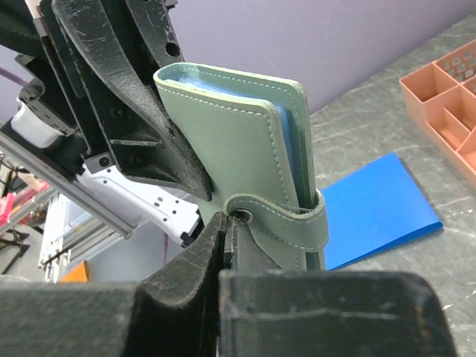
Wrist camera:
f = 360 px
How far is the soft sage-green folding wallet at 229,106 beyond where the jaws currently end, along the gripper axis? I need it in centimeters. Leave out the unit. 1.2
